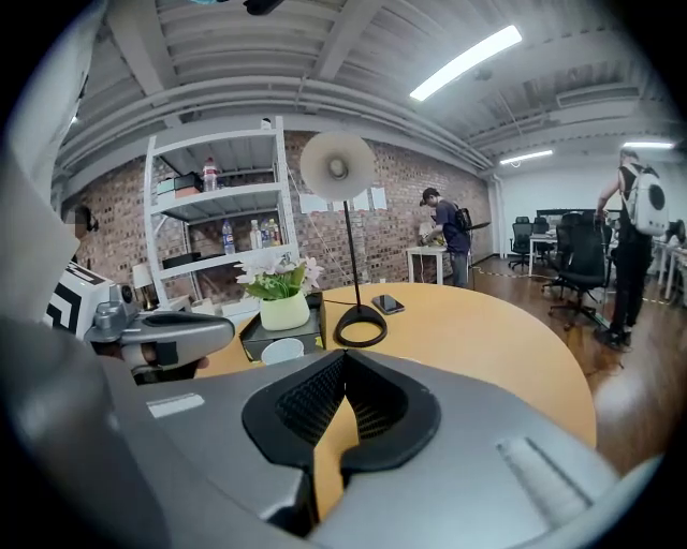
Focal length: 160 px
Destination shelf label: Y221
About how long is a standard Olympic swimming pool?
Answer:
50 metres
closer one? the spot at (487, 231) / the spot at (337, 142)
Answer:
The spot at (337, 142) is nearer.
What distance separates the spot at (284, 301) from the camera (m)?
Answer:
About 0.359 meters from the camera.
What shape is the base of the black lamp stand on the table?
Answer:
The base of the lamp stand is a round ring.
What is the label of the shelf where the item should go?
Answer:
Y221
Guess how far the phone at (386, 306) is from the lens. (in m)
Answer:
The camera is 0.540 meters from the phone at (386, 306).
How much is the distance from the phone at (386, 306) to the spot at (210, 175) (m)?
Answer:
It comes to 1.340 meters.
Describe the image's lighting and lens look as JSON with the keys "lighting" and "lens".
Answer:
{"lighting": "indoor, with bright ceiling strip lights", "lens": "fisheye, with dark corners"}
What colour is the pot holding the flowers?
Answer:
Pale green
